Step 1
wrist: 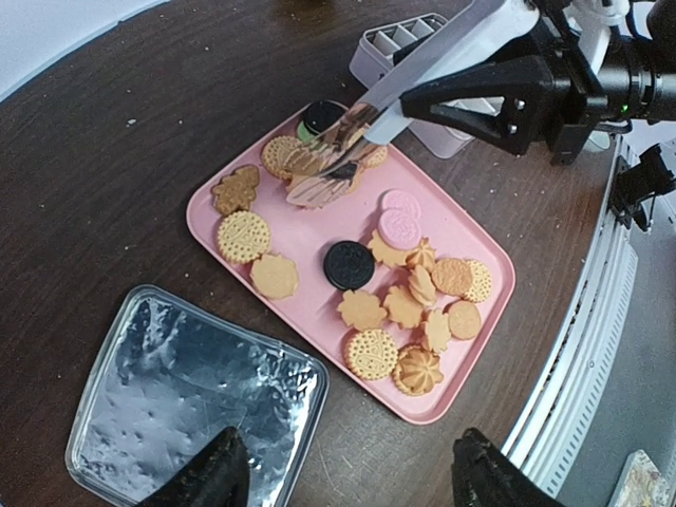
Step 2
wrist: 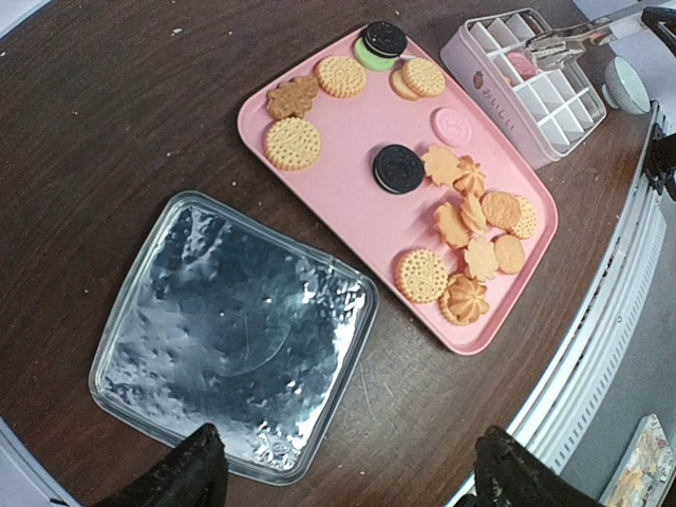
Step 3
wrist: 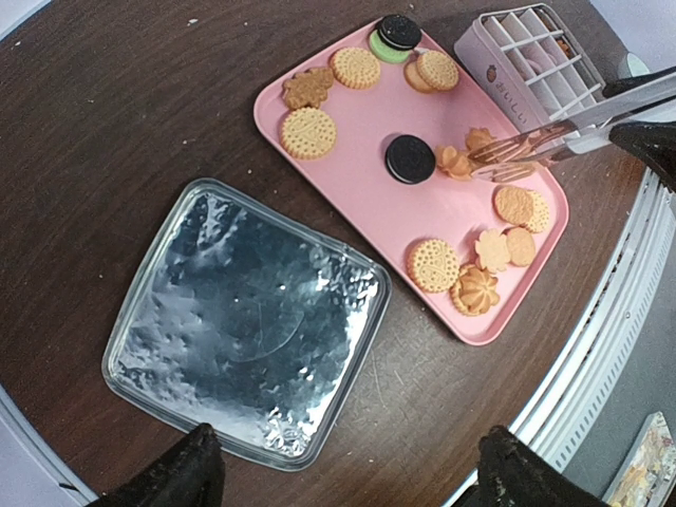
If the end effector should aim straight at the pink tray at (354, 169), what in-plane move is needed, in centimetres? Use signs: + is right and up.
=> (0.2, 3.8)
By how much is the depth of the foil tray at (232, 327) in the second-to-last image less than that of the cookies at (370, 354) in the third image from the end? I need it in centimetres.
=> 4.4
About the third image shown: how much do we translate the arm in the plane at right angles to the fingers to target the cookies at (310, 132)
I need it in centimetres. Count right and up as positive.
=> (-3.5, 7.1)
